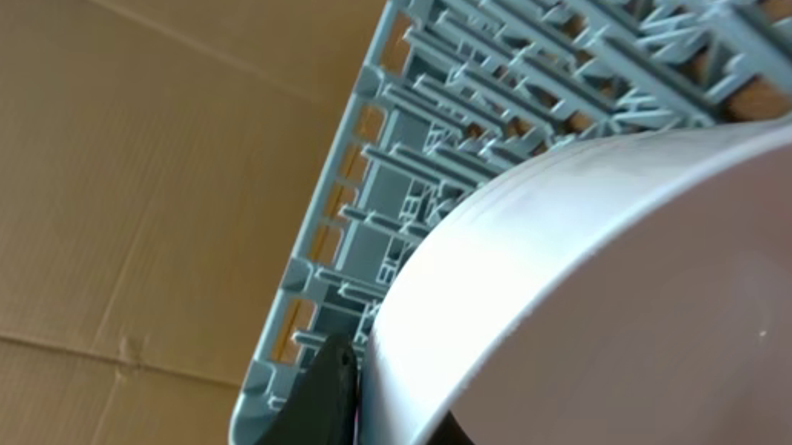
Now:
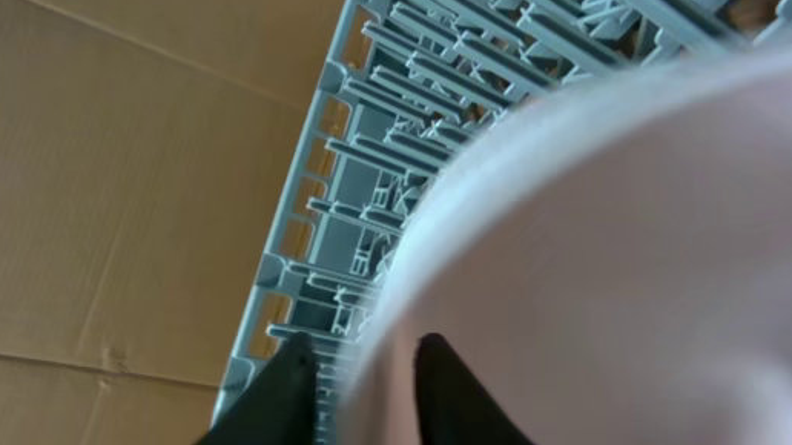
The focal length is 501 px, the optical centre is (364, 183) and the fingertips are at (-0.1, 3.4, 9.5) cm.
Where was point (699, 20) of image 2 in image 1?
[788, 52]
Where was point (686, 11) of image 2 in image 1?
[778, 43]
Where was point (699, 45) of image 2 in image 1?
[781, 76]
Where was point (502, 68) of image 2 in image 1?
[557, 86]
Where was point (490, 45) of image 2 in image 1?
[542, 60]
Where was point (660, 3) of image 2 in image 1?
[753, 35]
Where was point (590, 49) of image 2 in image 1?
[657, 74]
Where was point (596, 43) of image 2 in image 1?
[661, 67]
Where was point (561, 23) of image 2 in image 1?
[627, 45]
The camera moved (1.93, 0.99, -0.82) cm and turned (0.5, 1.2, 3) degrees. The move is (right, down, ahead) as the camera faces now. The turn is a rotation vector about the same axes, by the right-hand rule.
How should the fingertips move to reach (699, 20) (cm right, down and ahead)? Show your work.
In image 1: (788, 52)
Lens distortion: small
Corrected for the turn = (788, 52) rotated by (-0.5, -1.2, -3) degrees = (762, 38)
Disparity in x = 762 - 699 = 63 px
Pixels from centre = 762 - 364 = 398 px
Depth = (focal length * move right - pixels from centre * move ahead) / disparity = (501 * 1.93 - 398 * (-0.82)) / 63 = (966.93 - (-326.36)) / 63 = 1293.29 / 63 = 20.5 cm
Right of the camera: about 13.9 cm
Down from the camera: about -6.8 cm
Offset = (right, down, depth) - fingertips = (13.9, -6.8, 20.5) - (-0.1, 3.4, 9.5) = (14.0, -10.2, 11.0) cm
Between the fingers? no
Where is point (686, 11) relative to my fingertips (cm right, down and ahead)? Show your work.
In image 1: (778, 43)
Lens distortion: small
Corrected for the turn = (778, 43) rotated by (-0.5, -1.2, -3) degrees = (752, 29)
Disparity in x = 752 - 686 = 66 px
Pixels from centre = 752 - 364 = 388 px
Depth = (focal length * move right - pixels from centre * move ahead) / disparity = (501 * 1.93 - 388 * (-0.82)) / 66 = (966.93 - (-318.16)) / 66 = 1285.09 / 66 = 19.5 cm
Right of the camera: about 12.8 cm
Down from the camera: about -6.8 cm
Offset = (right, down, depth) - fingertips = (12.8, -6.8, 19.5) - (-0.1, 3.4, 9.5) = (12.9, -10.2, 10.0) cm
Between the fingers? no
